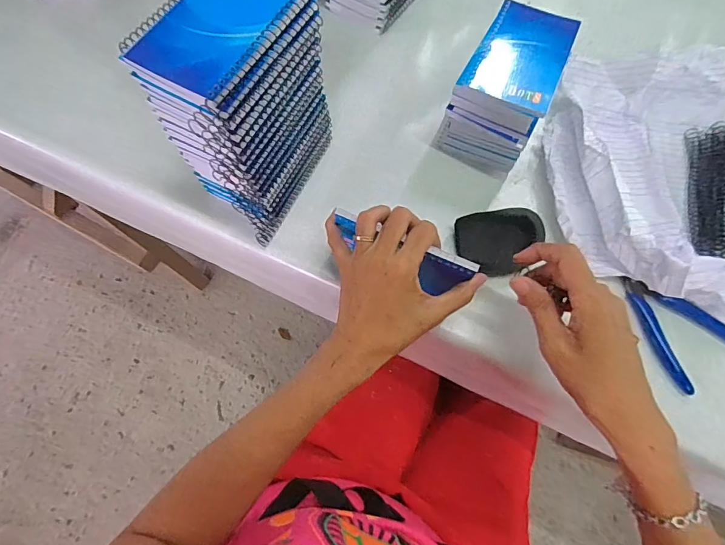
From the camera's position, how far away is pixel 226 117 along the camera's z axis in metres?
0.294

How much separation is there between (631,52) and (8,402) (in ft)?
4.793

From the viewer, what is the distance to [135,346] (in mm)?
1123

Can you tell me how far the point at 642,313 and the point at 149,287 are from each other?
115.4 centimetres

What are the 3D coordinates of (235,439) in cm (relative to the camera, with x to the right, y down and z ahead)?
(-10.4, 13.4, 33.8)

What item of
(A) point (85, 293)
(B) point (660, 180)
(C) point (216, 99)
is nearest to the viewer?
(C) point (216, 99)

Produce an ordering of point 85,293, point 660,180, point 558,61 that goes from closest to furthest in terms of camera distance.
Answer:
point 558,61
point 660,180
point 85,293

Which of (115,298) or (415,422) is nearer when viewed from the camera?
(415,422)

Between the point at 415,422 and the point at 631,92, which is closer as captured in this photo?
the point at 631,92

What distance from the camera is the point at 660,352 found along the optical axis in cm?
42.1

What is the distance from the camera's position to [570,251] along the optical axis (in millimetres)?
329

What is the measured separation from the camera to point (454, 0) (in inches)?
22.34

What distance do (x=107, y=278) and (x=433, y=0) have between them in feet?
3.611

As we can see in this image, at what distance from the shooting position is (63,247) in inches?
46.68

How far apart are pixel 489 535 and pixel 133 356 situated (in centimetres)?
98.0

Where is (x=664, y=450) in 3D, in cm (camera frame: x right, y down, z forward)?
(19.5, 11.5, 29.3)

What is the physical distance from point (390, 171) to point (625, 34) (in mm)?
363

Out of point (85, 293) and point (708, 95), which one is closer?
point (708, 95)

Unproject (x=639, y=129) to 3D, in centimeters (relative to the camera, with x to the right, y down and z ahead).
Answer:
(31.4, -16.5, 49.6)

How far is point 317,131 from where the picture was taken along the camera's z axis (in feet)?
1.438

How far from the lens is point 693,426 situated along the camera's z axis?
40.2cm

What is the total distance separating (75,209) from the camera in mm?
1060

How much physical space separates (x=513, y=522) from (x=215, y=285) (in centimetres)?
94.5
